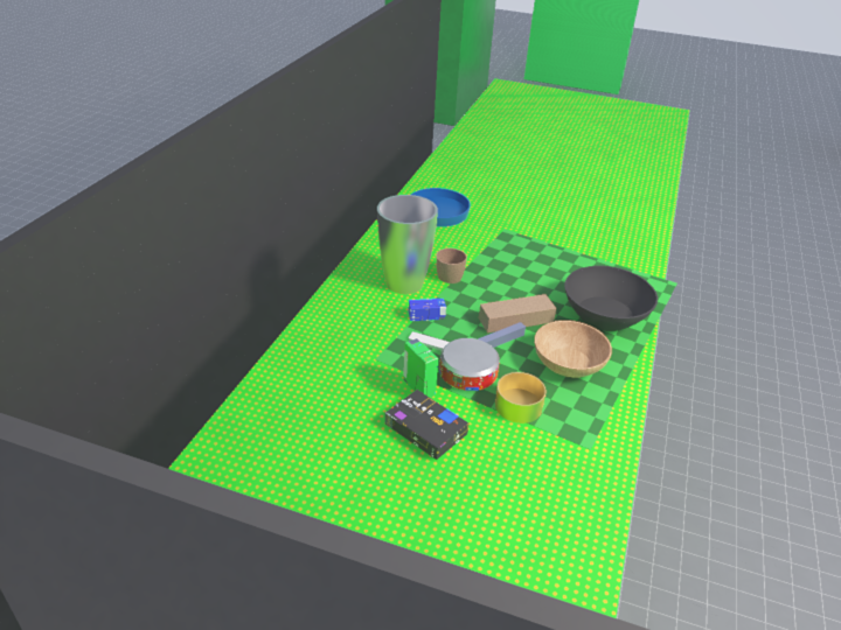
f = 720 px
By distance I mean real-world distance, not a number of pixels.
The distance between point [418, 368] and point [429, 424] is 8.4 centimetres.
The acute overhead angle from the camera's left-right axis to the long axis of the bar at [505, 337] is 33 deg.
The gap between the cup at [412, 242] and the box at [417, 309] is 4.5 centimetres.
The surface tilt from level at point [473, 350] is 0 deg.
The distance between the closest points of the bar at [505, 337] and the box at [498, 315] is 0.6 centimetres.
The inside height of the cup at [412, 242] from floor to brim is 14.1 centimetres.
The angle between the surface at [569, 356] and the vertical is 90 deg.
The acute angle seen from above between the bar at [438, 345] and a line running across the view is 22 deg.
